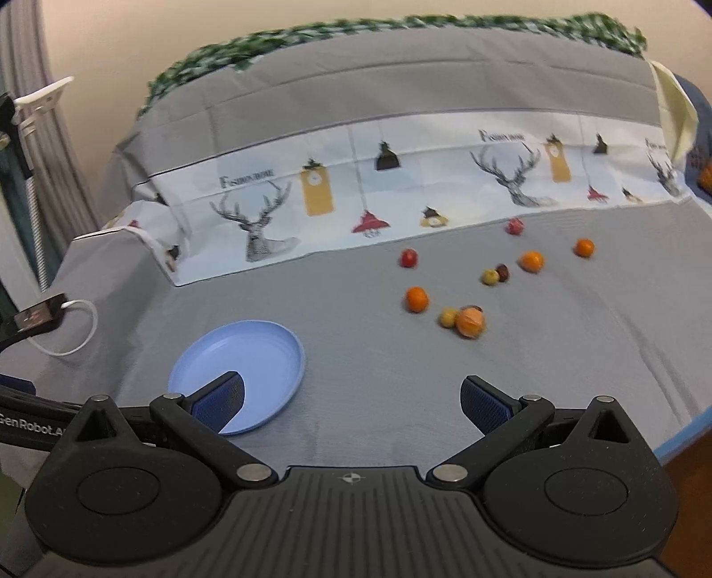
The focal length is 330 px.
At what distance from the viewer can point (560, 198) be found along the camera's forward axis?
0.667m

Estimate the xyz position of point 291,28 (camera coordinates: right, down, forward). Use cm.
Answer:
(-15.7, -68.6, 62.8)

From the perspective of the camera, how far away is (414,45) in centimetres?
58.6

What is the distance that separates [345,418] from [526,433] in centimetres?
30.9

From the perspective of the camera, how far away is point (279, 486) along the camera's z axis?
5.3 centimetres

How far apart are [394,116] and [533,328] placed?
20.72 inches

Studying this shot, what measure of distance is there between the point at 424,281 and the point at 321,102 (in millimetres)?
455

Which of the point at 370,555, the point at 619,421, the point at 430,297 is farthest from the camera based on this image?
the point at 430,297

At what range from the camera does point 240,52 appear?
0.614 m

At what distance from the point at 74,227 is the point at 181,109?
0.555 metres

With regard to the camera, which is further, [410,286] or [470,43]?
[470,43]

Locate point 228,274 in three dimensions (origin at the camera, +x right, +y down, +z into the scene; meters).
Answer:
(-0.257, -0.050, 0.653)

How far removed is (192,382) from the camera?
16.42 inches

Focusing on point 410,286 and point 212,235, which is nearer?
point 410,286

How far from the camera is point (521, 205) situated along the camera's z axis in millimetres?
667

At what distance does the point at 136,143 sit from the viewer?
0.629m

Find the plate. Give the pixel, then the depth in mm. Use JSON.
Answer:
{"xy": [249, 351], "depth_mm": 454}

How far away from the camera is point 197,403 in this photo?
0.094 metres

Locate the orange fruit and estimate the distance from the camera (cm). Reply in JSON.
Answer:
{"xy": [416, 299], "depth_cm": 46.7}
